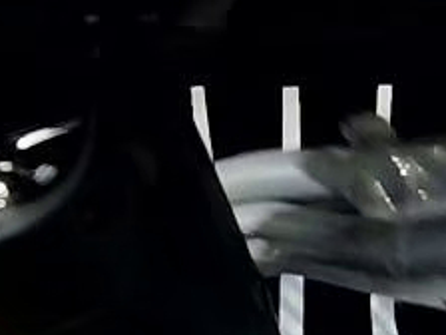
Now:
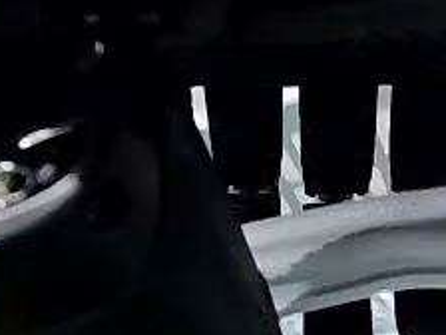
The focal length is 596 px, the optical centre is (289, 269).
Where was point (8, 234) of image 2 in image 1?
on the gripper
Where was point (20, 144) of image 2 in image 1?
on the gripper
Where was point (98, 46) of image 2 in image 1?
on the gripper
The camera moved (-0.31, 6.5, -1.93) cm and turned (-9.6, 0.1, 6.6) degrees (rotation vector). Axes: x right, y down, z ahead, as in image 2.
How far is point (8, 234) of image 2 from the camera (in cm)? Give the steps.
In image 1: it moves with the camera, so can't triangulate
Depth by eye: about 5.4 cm
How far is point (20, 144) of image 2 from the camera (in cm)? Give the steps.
In image 1: it moves with the camera, so can't triangulate
Depth by eye: about 5.9 cm
